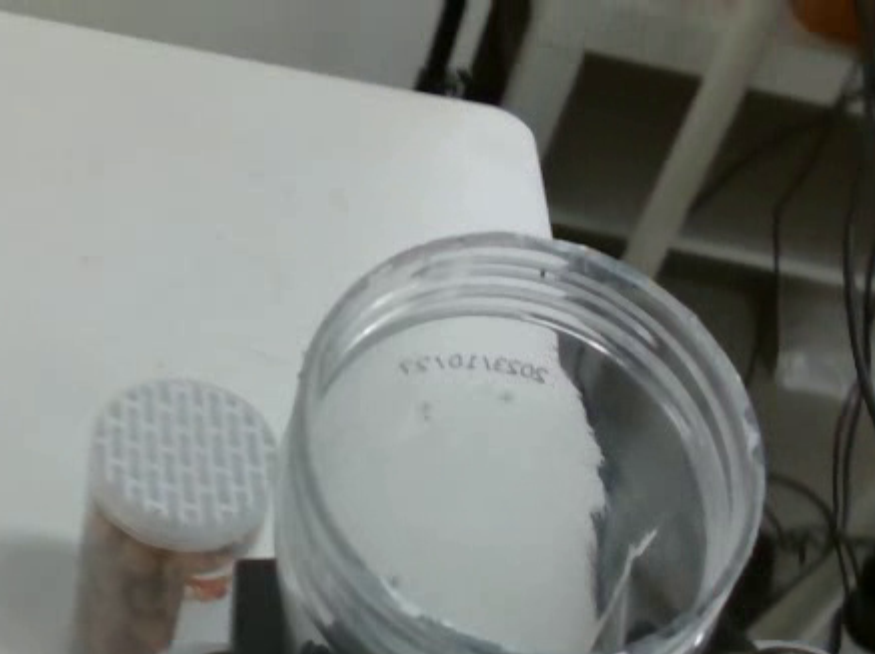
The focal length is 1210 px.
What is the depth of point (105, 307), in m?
0.610
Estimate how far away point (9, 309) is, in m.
0.597
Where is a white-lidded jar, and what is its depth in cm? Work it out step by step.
Location: (181, 449)
Edge pixels: (85, 528), (248, 544)
Apparent size = sqrt((248 - 85)**2 + (544 - 528)**2) = 164 px
Real size ~ 5.8 cm
Distance = focal length * real size / apparent size = 1210 * 5.8 / 164 = 42.8 cm
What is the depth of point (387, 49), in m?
1.118
